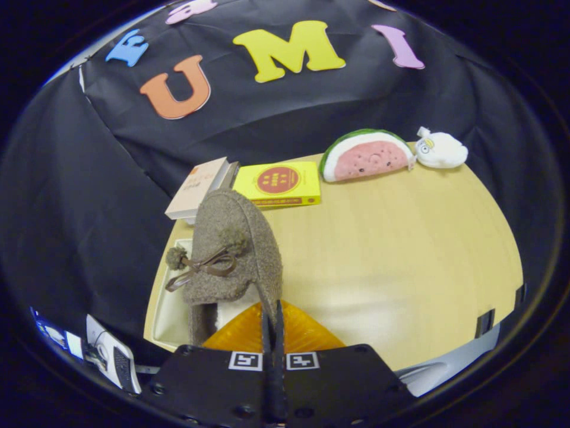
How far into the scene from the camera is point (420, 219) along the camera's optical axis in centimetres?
41.1

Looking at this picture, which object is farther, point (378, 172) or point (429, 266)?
point (378, 172)

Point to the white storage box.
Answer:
(168, 309)

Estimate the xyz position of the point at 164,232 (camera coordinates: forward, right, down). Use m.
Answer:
(0.974, -0.715, 0.125)

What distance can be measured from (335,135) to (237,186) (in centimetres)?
49.7

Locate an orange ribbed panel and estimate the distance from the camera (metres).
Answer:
(303, 336), 0.087 metres

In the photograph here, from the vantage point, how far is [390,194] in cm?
49.7

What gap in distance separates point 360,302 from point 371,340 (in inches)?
3.77

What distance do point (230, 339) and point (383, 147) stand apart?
1.926ft

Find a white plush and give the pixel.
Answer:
[441, 150]

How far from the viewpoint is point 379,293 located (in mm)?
317

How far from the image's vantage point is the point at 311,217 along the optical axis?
51.1 cm

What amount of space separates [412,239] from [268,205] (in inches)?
15.92

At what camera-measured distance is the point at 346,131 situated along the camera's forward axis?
72.5 centimetres

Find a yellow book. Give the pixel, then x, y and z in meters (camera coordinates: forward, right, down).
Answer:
[279, 183], at (0.563, -0.015, -0.104)

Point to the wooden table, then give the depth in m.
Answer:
(398,255), 0.363 m

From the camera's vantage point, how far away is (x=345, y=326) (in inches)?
11.24

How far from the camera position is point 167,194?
0.996 metres

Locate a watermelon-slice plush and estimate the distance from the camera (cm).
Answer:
[366, 156], 49.0 cm

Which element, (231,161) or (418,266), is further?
(231,161)

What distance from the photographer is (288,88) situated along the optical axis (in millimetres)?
591

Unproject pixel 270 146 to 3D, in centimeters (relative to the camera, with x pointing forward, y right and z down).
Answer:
(80.1, -6.3, -34.3)

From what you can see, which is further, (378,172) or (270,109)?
(270,109)
